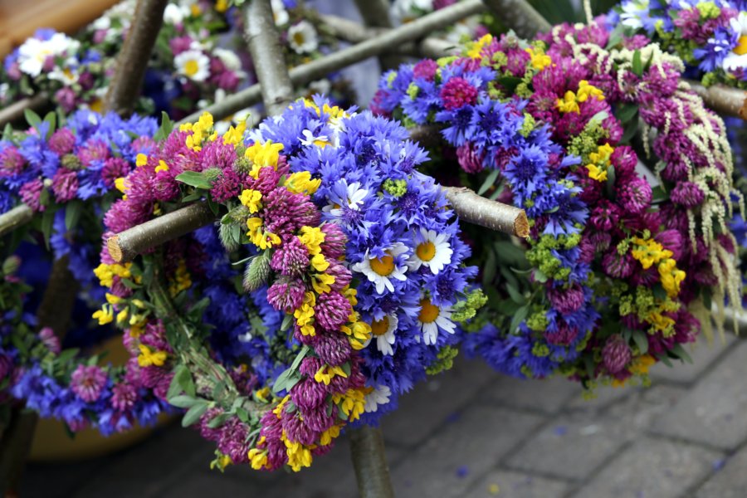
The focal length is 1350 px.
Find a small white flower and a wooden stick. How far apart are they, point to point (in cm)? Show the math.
Small white flower: pixel (383, 267), depth ≈ 81.7 cm
Wooden stick: pixel (158, 231), depth ≈ 83.6 cm
Offset across the image ≈ 14.1 cm
Depth offset = 83.6 - 81.7 = 1.9 cm
Distance = sqrt(offset across the image^2 + depth offset^2) = sqrt(14.1^2 + 1.9^2) = 14.2 cm
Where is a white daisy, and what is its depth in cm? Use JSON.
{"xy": [43, 51], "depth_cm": 124.6}
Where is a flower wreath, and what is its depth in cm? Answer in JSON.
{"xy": [313, 267], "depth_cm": 79.5}
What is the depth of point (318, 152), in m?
0.840
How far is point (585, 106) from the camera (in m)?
0.925
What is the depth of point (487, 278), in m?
0.989
